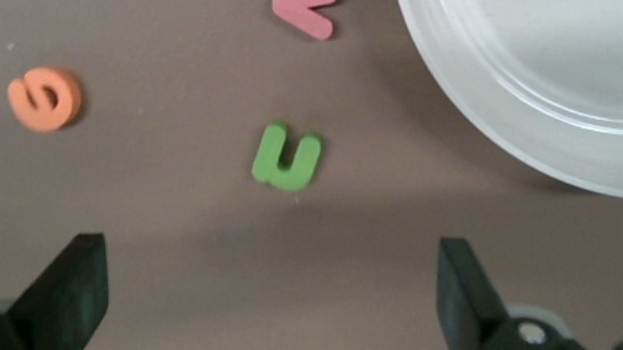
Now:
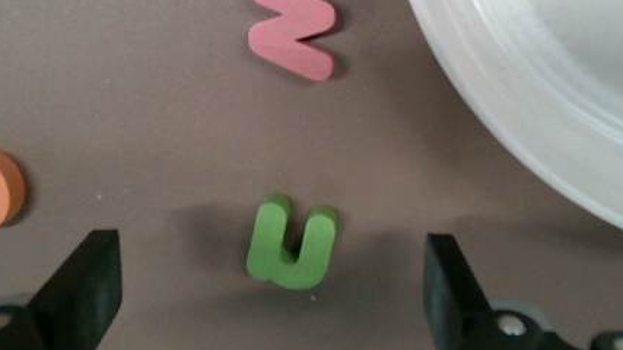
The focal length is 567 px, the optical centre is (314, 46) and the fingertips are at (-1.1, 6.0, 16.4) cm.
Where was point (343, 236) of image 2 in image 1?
[326, 156]
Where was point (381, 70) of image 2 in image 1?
[366, 35]
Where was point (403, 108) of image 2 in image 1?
[379, 65]
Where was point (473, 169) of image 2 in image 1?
[425, 112]
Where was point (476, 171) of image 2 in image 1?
[427, 114]
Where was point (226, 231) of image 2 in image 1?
[238, 143]
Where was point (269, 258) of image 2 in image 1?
[269, 166]
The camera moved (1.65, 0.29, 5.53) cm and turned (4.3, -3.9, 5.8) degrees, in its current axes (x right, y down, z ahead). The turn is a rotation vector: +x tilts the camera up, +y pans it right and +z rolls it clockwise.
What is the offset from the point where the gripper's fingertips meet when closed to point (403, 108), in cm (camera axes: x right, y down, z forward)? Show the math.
Match in image 1: (379, 65)
Lens distortion: small
Corrected for the turn = (379, 65) rotated by (-4.3, 3.9, -5.8) degrees = (423, 99)
Shift in x = 423 - 403 = 20 px
Pixels from centre = 423 - 314 = 109 px
Depth = (focal length * move right - pixels from centre * move ahead) / shift = (567 * 1.65 - 109 * 5.53) / 20 = (935.55 - 602.77) / 20 = 332.78 / 20 = 16.6 cm
Right of the camera = (x - centre x) * depth / focal length = (403 - 314) * 16.6 / 567 = 2.6 cm
Down from the camera = (y - centre y) * depth / focal length = (108 - 46) * 16.6 / 567 = 1.8 cm
From the fingertips = (right, down, depth) - fingertips = (2.6, 1.8, 16.6) - (-1.1, 6.0, 16.4) = (3.7, -4.2, 0.2) cm
Between the fingers? no
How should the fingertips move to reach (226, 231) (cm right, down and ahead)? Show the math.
Match in image 1: (238, 143)
Lens distortion: small
Corrected for the turn = (238, 143) rotated by (-4.3, 3.9, -5.8) degrees = (288, 192)
Shift in x = 288 - 226 = 62 px
Pixels from centre = 288 - 314 = -26 px
Depth = (focal length * move right - pixels from centre * move ahead) / shift = (567 * 1.65 - (-26) * 5.53) / 62 = (935.55 - (-143.78)) / 62 = 1079.33 / 62 = 17.4 cm
Right of the camera = (x - centre x) * depth / focal length = (226 - 314) * 17.4 / 567 = -2.7 cm
Down from the camera = (y - centre y) * depth / focal length = (231 - 46) * 17.4 / 567 = 5.7 cm
From the fingertips = (right, down, depth) - fingertips = (-2.7, 5.7, 17.4) - (-1.1, 6.0, 16.4) = (-1.6, -0.3, 1.0) cm
Between the fingers? maybe
